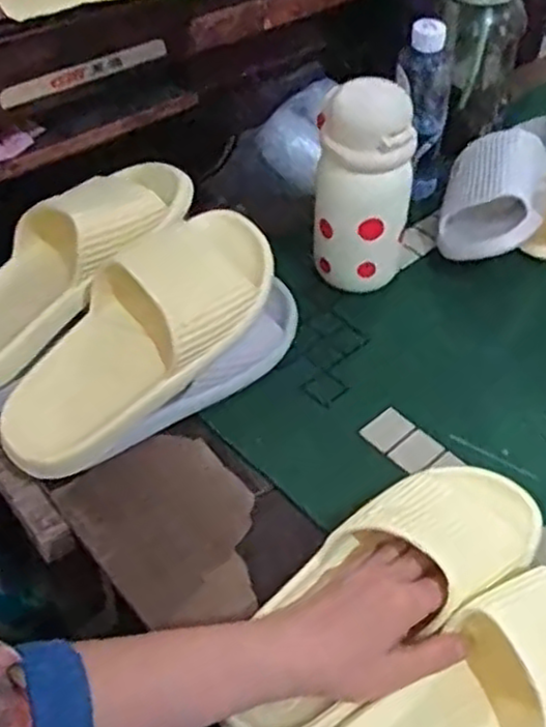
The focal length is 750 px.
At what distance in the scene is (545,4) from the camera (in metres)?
0.985

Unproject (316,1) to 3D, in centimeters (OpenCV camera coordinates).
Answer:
(4.2, -34.6, 71.9)

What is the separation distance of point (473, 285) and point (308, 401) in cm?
21.3

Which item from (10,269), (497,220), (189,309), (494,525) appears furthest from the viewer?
(497,220)

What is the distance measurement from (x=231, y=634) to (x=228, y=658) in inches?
0.52

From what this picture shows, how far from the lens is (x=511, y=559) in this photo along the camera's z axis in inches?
19.02

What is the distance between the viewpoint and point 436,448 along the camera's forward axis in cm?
59.4

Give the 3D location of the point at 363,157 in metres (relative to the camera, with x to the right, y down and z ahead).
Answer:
(0.074, -0.168, 0.612)

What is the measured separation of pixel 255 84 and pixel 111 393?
36.2cm

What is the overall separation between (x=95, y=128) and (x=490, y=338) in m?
0.386

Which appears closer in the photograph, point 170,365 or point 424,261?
point 170,365

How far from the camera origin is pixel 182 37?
651 millimetres

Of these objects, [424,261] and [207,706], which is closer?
[207,706]

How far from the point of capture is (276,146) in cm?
80.6

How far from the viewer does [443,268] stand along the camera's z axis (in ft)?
2.408

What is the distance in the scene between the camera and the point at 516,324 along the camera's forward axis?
0.670m

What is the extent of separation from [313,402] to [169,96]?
306mm

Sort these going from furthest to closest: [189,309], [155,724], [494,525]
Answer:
1. [189,309]
2. [494,525]
3. [155,724]

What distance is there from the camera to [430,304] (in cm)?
69.5

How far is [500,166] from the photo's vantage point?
2.337 feet

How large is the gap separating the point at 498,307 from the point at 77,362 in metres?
0.378

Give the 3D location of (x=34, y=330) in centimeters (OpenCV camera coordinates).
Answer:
(-18.4, -2.5, 59.7)

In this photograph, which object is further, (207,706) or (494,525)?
(494,525)
